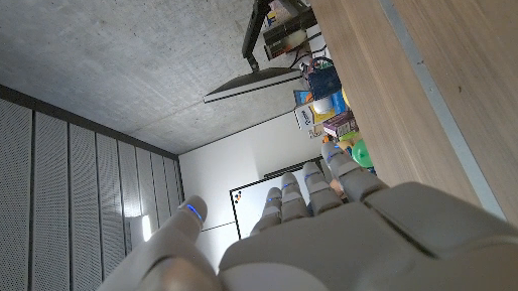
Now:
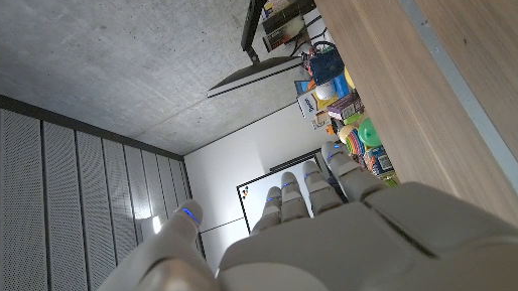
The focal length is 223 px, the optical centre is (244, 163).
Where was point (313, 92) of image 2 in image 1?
[311, 105]
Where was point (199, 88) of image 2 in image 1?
[197, 89]
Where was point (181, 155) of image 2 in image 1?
[176, 154]
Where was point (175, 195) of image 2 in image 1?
[167, 195]
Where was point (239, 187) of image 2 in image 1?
[232, 191]
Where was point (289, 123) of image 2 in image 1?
[286, 130]
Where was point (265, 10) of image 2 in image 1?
[268, 19]
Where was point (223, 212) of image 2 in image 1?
[214, 216]
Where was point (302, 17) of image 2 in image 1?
[304, 30]
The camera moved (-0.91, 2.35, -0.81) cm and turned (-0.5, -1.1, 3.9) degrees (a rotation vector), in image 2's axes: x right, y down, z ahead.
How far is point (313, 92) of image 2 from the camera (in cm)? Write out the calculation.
Match in image 1: (311, 105)
Lens distortion: small, but non-square pixels can throw off triangulation
Estimated depth: about 89.2 cm
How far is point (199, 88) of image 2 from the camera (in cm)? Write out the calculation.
Match in image 1: (197, 89)
Lens distortion: small, but non-square pixels can throw off triangulation
Estimated depth: about 165.4 cm
